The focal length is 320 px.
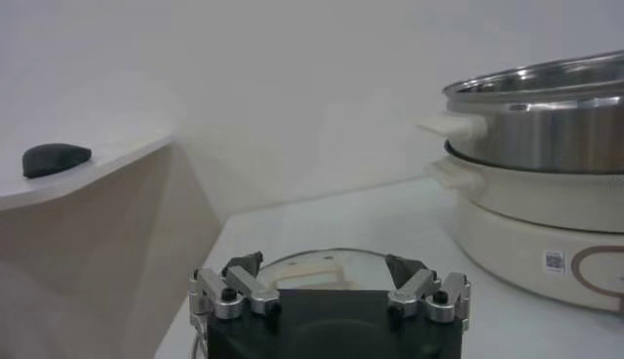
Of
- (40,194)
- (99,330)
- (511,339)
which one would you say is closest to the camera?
(511,339)

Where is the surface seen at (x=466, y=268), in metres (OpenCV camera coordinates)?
(0.190, 0.109, 0.397)

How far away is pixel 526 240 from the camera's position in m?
0.32

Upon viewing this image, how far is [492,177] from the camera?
0.33m

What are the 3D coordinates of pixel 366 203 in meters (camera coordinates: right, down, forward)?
(0.103, 0.044, 0.630)

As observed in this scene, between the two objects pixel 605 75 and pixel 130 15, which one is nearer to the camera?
pixel 605 75

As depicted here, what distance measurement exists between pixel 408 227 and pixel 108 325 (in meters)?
0.83

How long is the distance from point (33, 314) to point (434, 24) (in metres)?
1.17

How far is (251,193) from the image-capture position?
0.72 m

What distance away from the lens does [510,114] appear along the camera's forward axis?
0.29m

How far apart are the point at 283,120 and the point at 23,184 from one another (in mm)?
419

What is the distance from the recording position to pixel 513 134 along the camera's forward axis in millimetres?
293

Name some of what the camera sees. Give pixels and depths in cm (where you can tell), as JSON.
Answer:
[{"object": "steamer", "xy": [546, 108], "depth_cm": 26.7}, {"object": "cover", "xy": [312, 268]}]

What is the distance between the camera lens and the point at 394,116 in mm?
656

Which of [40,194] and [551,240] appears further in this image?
[40,194]

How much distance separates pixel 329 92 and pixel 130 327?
2.627 feet

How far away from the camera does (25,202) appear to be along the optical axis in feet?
1.19

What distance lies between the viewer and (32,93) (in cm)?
64.0
